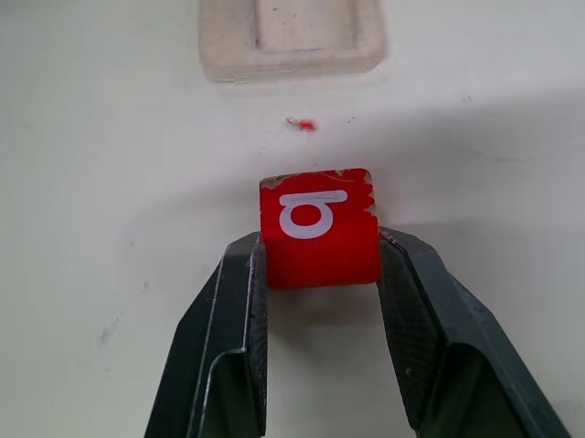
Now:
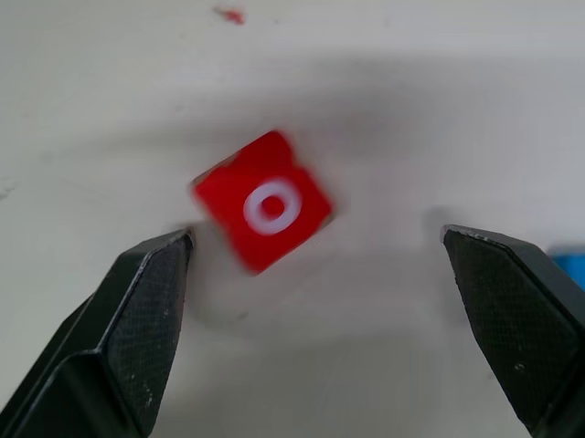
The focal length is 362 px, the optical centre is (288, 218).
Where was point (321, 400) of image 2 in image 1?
out of view
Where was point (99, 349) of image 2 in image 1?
on the gripper
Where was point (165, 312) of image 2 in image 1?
on the gripper
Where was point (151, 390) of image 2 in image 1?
on the gripper
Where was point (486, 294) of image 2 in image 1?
on the gripper
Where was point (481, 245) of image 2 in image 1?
on the gripper
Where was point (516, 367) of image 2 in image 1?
on the gripper
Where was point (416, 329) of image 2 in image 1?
out of view
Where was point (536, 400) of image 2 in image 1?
on the gripper
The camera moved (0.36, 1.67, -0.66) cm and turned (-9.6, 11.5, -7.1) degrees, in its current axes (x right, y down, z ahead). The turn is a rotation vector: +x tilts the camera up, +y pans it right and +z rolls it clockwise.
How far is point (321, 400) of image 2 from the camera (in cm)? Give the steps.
Match in image 1: out of view, so can't triangulate
Estimated depth ≈ 10.1 cm
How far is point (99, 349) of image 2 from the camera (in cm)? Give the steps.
Match in image 1: it moves with the camera, so can't triangulate
Estimated depth ≈ 5.6 cm
